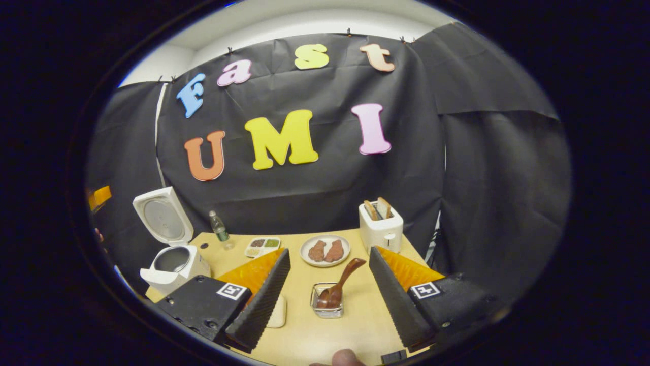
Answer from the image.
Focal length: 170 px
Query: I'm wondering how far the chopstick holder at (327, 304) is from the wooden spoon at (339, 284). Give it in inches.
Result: about 2.6 inches
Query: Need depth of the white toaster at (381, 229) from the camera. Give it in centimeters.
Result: about 48.0 centimeters
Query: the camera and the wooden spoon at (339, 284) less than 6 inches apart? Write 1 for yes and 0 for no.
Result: 0
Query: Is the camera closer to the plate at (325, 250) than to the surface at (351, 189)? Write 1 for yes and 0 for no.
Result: 1
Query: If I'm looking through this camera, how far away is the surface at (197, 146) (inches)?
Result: about 29.0 inches
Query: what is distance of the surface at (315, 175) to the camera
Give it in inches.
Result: about 33.0 inches
